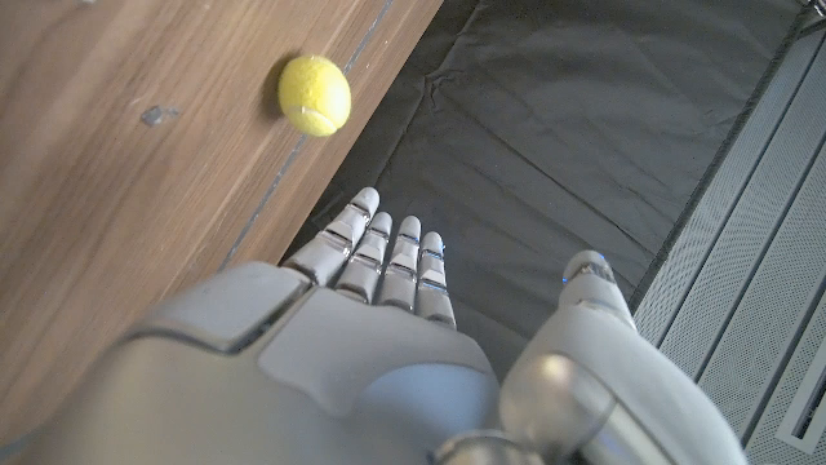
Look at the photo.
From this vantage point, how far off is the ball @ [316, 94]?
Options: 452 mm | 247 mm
247 mm
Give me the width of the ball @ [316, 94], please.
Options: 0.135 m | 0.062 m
0.062 m
